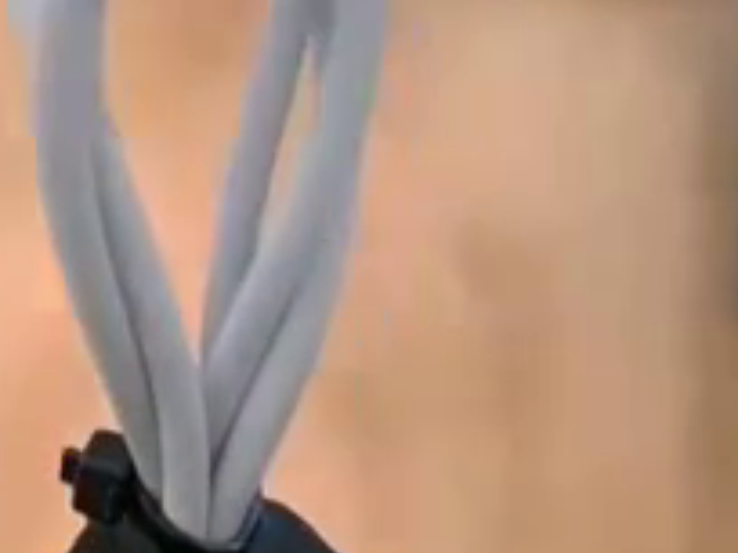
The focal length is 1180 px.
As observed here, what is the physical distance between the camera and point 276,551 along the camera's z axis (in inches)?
3.68

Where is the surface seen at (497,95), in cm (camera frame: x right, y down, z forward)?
(5.0, -7.6, 52.9)

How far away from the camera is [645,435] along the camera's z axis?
407mm

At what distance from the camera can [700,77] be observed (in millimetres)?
537

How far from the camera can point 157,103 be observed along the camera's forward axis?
1.727ft

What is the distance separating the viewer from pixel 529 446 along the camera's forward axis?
0.402 metres

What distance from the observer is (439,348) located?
431 millimetres

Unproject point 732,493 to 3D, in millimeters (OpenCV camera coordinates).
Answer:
(107, 67, 393)

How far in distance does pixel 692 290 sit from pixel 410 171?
115 millimetres

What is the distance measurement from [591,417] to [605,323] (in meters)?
0.043

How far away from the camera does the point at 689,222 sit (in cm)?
47.6

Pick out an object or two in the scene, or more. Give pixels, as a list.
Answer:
- white USB cable [193, 110]

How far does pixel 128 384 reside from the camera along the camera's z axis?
9.0 centimetres

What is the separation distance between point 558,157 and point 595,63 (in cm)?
6.5

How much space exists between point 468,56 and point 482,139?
0.188ft
